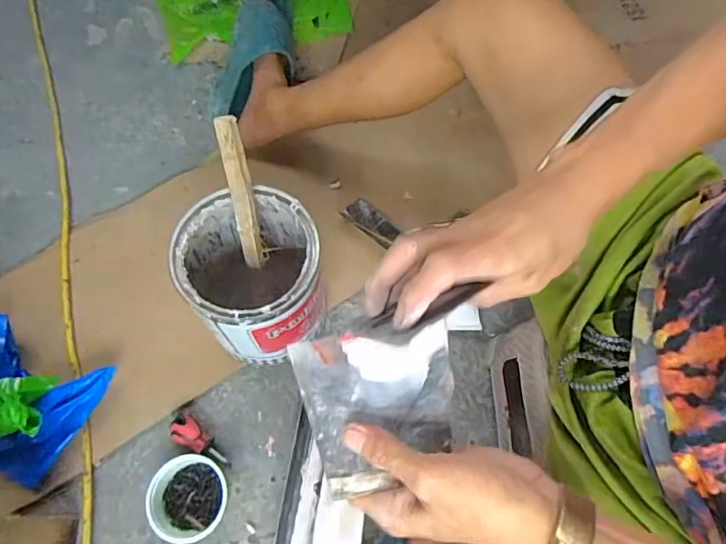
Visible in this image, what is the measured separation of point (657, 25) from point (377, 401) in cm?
95.7

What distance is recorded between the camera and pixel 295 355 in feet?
1.138

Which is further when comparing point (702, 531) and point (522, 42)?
point (522, 42)

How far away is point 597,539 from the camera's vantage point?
28.3 cm

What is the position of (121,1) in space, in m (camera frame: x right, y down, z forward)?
(-0.476, -0.533, 0.996)

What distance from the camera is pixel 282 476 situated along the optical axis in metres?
0.674

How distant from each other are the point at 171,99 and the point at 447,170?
502 mm

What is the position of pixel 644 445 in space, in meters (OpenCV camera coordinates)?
(0.197, 0.121, 0.369)

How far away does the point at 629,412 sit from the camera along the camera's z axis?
0.387 metres

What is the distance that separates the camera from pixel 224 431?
0.683 m

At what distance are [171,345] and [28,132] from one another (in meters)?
0.465

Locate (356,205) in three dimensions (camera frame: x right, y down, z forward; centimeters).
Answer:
(-1.0, -10.3, 80.5)

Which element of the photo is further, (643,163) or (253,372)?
(253,372)

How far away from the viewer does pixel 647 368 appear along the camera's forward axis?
1.231ft

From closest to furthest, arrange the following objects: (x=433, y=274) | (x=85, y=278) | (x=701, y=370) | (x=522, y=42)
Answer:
(x=433, y=274)
(x=701, y=370)
(x=522, y=42)
(x=85, y=278)

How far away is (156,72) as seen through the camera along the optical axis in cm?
92.6

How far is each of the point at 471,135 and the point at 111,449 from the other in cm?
70.9

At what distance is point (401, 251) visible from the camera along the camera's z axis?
312 millimetres

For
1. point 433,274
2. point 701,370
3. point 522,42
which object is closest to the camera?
point 433,274

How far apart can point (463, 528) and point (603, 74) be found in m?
0.417

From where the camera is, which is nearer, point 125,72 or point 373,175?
point 373,175

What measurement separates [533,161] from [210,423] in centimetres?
51.2

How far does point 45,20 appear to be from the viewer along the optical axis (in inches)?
37.95
